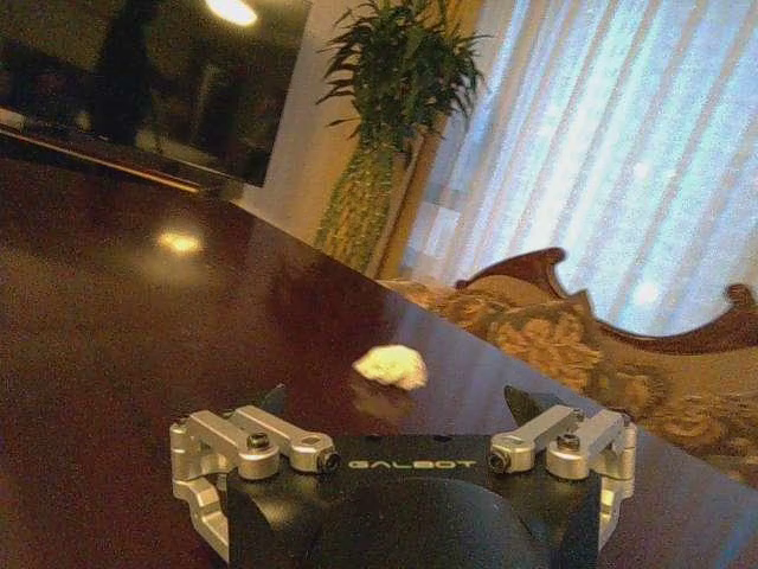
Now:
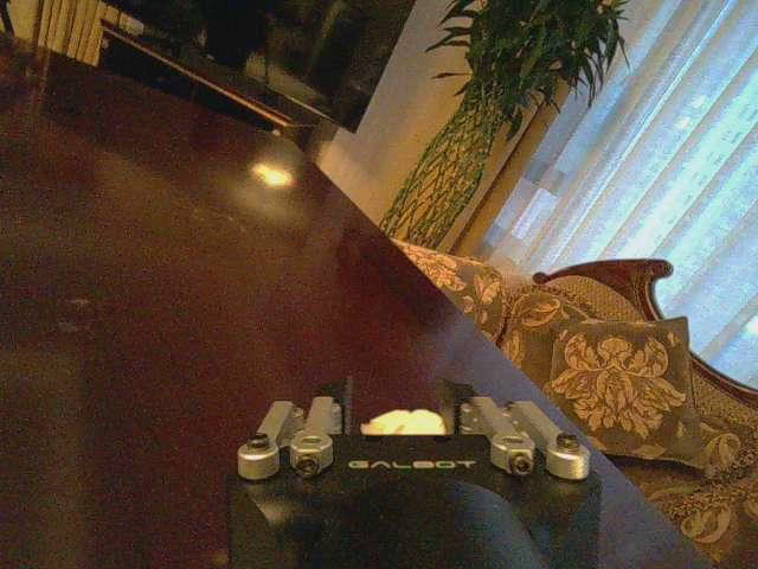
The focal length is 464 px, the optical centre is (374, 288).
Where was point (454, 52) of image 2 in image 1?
[340, 101]
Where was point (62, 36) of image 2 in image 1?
out of view
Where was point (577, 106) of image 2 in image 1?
[456, 131]
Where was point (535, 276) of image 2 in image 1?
[457, 284]
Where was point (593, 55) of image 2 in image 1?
[460, 88]
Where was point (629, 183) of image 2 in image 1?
[514, 189]
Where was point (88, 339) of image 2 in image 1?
[200, 351]
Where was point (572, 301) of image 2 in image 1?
[493, 297]
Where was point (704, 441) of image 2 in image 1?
[622, 386]
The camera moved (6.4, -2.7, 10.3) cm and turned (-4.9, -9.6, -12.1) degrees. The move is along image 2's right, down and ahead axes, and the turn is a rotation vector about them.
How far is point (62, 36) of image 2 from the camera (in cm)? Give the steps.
In image 1: out of view, so can't triangulate
Estimated depth ≈ 278.5 cm
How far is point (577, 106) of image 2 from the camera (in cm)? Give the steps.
In image 1: (456, 131)
Lens distortion: small
With the camera's turn undone = (456, 131) rotated by (4.9, 9.6, 12.1) degrees = (582, 107)
Disparity in x = 582 - 577 = 5 px, too small to triangulate
Estimated depth ≈ 233.6 cm
